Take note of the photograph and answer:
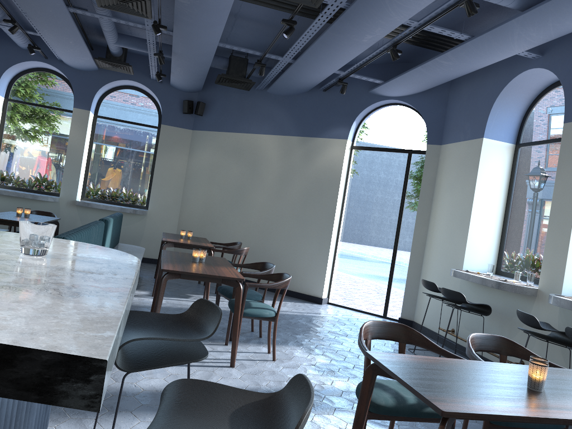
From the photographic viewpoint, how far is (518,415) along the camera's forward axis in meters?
1.82

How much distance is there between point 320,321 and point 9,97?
285 inches

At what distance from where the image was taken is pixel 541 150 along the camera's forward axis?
5911 mm

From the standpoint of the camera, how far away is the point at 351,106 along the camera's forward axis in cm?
795

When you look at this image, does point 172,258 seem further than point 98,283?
Yes

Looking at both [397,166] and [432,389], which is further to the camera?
[397,166]

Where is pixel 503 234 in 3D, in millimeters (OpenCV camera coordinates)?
(2771, 253, 6309)

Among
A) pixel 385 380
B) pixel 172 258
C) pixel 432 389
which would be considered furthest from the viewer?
pixel 172 258

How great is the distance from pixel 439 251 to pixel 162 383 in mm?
4450

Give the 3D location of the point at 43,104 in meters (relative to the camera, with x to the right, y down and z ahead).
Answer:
(-4.63, -2.09, 9.45)

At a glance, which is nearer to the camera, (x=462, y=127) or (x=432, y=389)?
(x=432, y=389)

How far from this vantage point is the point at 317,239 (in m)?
8.08

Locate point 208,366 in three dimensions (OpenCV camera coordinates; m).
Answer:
(-0.64, 1.27, 4.12)

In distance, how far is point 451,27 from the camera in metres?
6.01

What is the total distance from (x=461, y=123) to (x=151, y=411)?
5471 mm

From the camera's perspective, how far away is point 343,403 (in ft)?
12.4

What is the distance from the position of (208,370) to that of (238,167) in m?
5.43

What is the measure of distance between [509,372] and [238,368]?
7.77 ft

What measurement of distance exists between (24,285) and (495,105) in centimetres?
612

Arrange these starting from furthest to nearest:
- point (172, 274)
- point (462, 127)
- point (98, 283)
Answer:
point (462, 127)
point (172, 274)
point (98, 283)

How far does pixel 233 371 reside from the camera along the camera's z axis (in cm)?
410

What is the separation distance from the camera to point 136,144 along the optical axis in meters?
9.89

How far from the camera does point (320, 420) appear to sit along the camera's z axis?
3.37 meters
